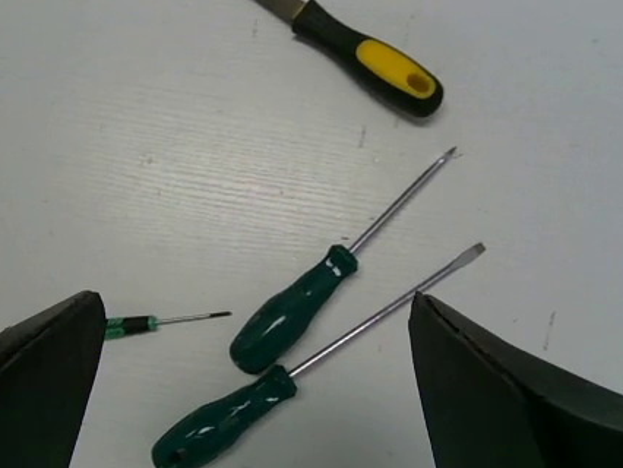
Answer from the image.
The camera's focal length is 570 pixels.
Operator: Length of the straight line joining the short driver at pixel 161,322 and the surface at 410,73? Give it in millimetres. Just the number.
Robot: 224
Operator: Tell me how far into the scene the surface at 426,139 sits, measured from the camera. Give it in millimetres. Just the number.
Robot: 384
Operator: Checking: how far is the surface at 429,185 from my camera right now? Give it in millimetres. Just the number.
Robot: 382
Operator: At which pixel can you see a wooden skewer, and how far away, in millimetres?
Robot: no wooden skewer visible
